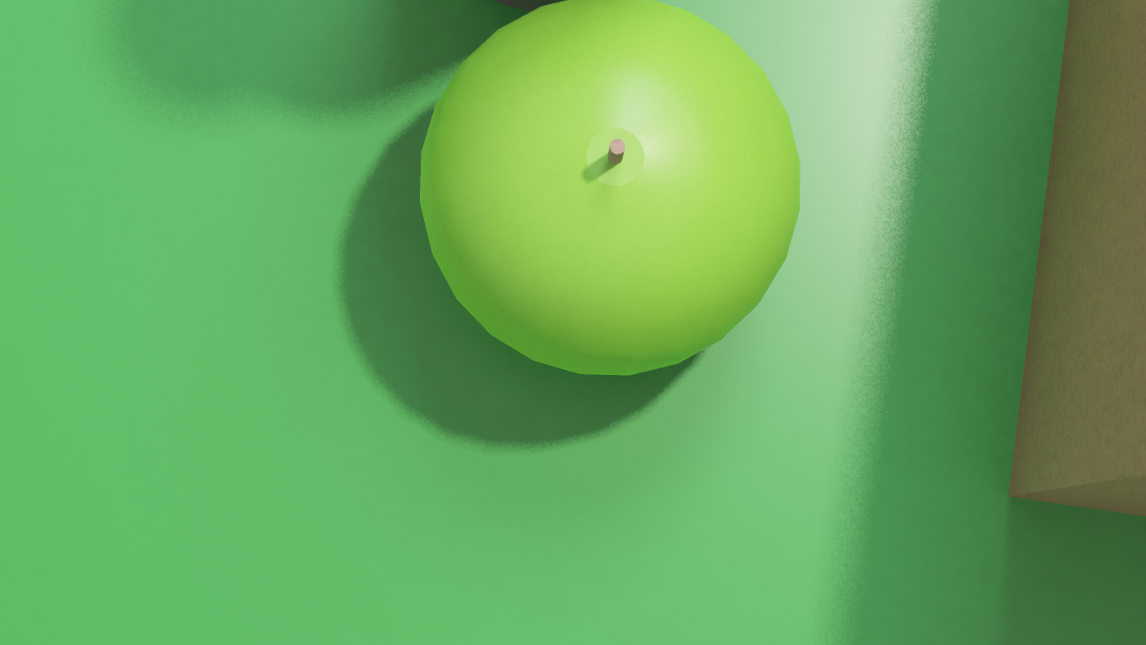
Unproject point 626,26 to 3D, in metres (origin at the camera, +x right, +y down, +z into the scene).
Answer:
(0.009, -0.049, 0.420)

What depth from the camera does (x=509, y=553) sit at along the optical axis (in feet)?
1.521

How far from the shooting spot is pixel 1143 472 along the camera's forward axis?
363 mm

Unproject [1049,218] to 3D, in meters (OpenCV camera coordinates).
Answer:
(0.088, -0.019, 0.464)

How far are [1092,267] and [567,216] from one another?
0.289 feet

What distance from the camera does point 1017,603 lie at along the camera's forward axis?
0.464 m

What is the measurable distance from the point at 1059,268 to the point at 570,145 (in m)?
0.096

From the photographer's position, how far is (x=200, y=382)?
466 mm

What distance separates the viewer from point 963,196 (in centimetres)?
47.1

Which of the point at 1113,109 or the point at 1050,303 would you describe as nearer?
the point at 1113,109

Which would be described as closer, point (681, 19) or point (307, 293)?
point (681, 19)

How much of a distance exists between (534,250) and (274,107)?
0.081 meters

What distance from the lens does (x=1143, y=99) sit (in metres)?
0.399

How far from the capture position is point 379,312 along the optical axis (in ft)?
1.534

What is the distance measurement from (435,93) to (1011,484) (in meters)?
0.129

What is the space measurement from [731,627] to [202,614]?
9.7 centimetres

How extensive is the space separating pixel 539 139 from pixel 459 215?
20 millimetres

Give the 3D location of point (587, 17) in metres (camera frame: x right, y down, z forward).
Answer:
(0.002, -0.051, 0.422)

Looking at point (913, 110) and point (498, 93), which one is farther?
point (913, 110)

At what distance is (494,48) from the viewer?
0.426 meters

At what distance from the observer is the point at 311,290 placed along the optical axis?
0.468m
